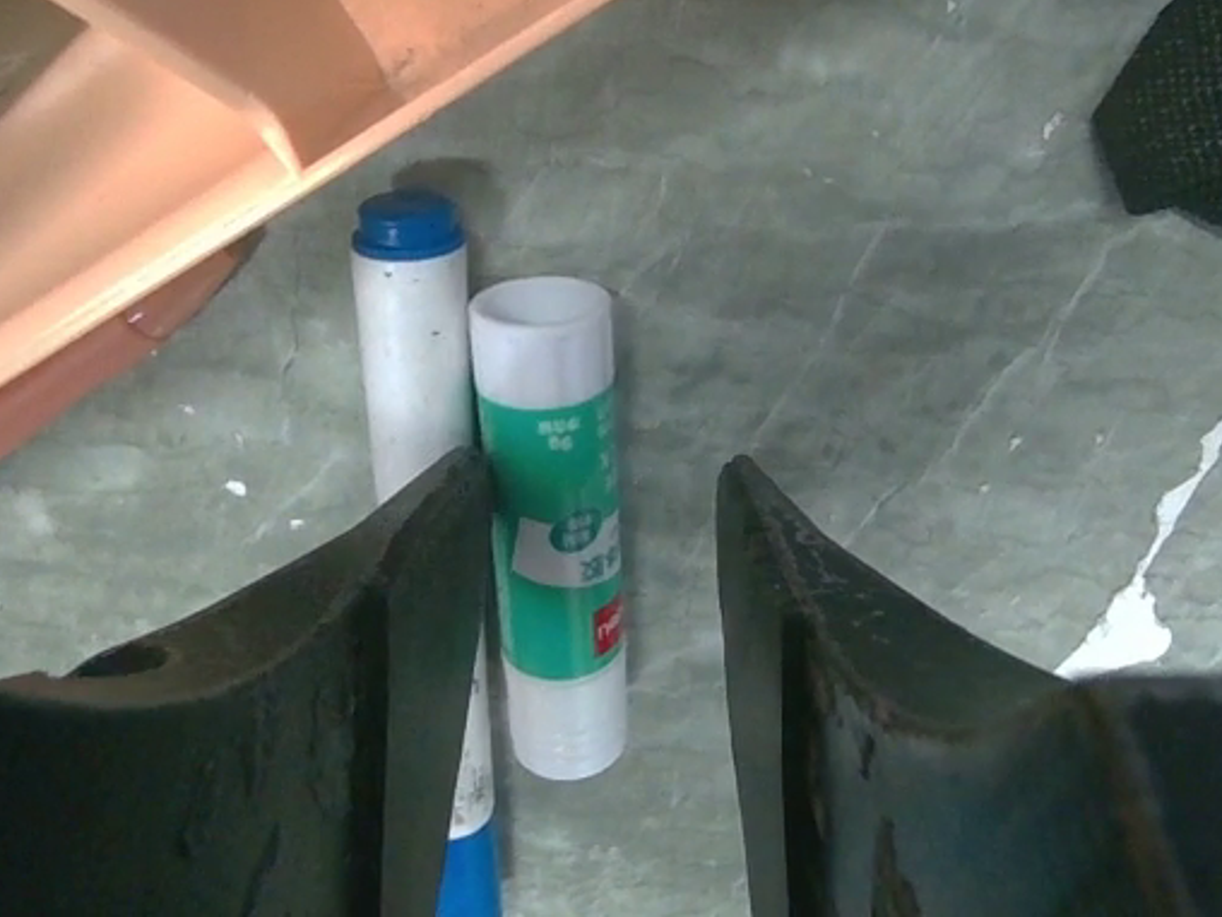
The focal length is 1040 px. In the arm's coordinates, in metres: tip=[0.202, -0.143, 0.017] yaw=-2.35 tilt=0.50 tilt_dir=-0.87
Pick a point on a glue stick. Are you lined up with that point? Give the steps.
Glue stick: at (554, 511)
Going straight down, the gripper lands at: (601, 467)
Gap right in the image ~ -0.006 m
Gap up in the image ~ -0.004 m
Image right, in the arm's axes = (cos(yaw), sin(yaw)) = (cos(-2.35), sin(-2.35)) = (-0.703, -0.711)
Image up, in the arm's axes = (-sin(yaw), cos(yaw)) = (0.711, -0.703)
Move = gap right * image right + gap up * image up = -0.006 * (-0.703, -0.711) + (-0.004) * (0.711, -0.703) = (0.001, 0.007) m
Goal = tip + move = (0.202, -0.143) + (0.001, 0.007) = (0.203, -0.136) m
Distance to move = sqrt(0.001**2 + 0.007**2) = 0.007 m
Lined up (within 0.02 m)? 0.007 < 0.02, so yes
